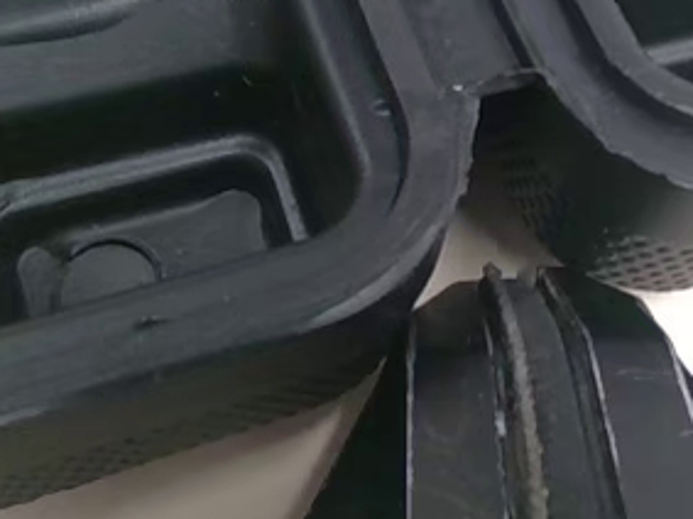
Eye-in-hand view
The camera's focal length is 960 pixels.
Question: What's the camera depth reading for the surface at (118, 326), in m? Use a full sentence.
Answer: The depth of the surface at (118, 326) is 0.065 metres.

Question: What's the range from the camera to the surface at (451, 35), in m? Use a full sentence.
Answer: Relative to the camera, the surface at (451, 35) sits at a depth of 0.077 metres.

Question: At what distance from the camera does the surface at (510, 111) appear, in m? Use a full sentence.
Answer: The depth at the surface at (510, 111) is 0.081 metres.

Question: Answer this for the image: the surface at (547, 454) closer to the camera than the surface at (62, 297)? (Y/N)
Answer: Y

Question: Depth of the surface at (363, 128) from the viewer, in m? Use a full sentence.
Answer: From where the picture was taken, the surface at (363, 128) is about 0.075 metres away.

